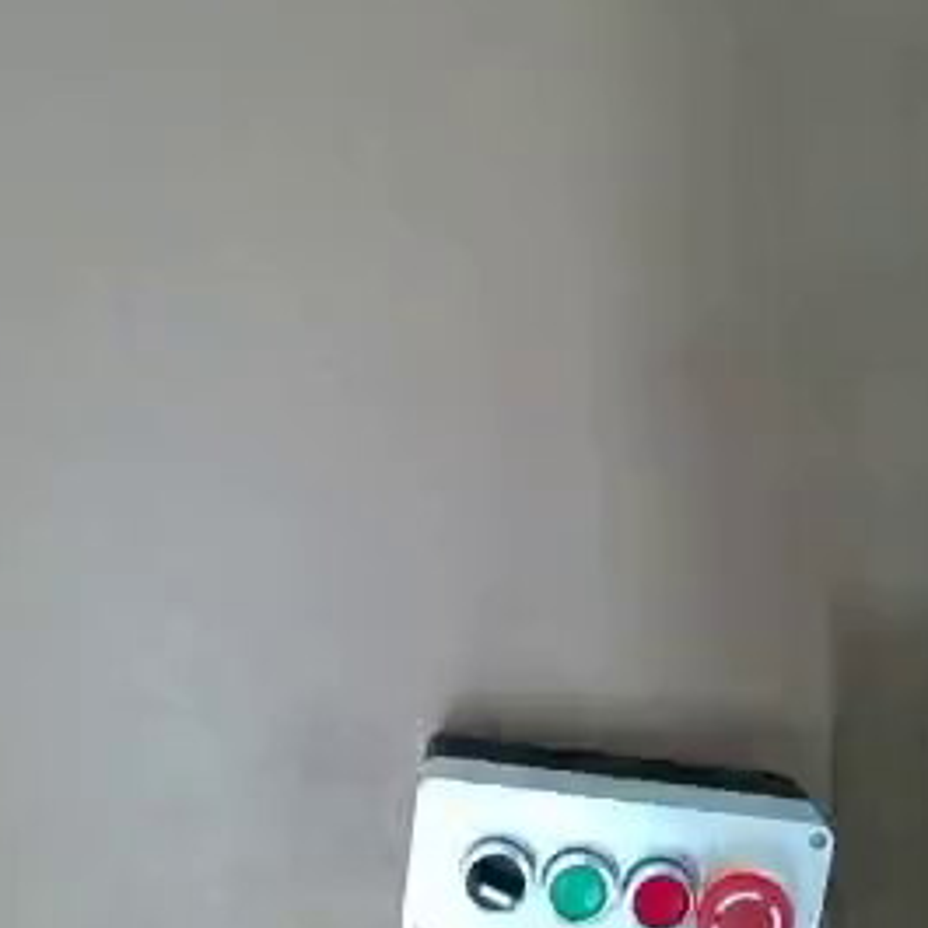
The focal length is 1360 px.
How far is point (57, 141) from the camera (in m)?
0.564
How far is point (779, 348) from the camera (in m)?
0.583
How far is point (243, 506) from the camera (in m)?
0.592
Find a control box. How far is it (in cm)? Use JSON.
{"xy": [667, 870], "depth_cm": 54.3}
